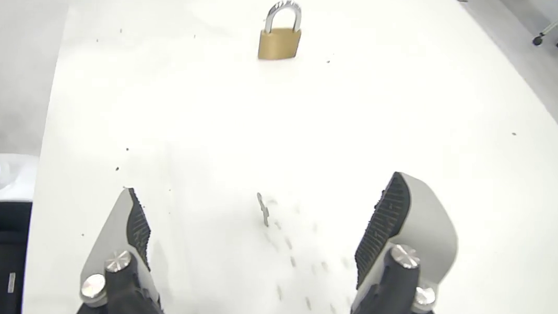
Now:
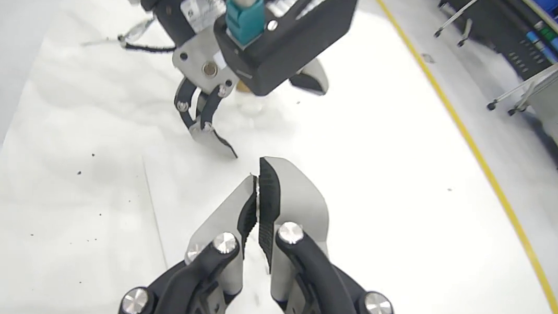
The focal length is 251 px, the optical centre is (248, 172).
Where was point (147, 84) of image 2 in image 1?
[168, 69]
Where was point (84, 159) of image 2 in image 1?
[120, 154]
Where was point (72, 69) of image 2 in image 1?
[93, 68]
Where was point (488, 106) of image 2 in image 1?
[534, 42]
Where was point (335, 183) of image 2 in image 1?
[383, 142]
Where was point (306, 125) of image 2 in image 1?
[341, 84]
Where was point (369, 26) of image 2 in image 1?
out of view
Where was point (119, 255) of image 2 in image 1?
[167, 244]
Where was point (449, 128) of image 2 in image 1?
[503, 65]
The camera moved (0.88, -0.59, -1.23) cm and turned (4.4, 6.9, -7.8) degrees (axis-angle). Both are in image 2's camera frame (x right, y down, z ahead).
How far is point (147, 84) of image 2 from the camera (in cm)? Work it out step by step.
Same point in image 1: (168, 69)
Lens distortion: small
With the camera's turn undone = (168, 69) rotated by (-4.4, -6.9, 7.8) degrees = (150, 75)
Shift in y = 75 - 84 = -9 px, too small to triangulate
Estimated depth ≈ 28.2 cm
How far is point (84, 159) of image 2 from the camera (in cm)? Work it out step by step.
Same point in image 1: (120, 154)
Lens distortion: too large to triangulate
Estimated depth ≈ 22.2 cm
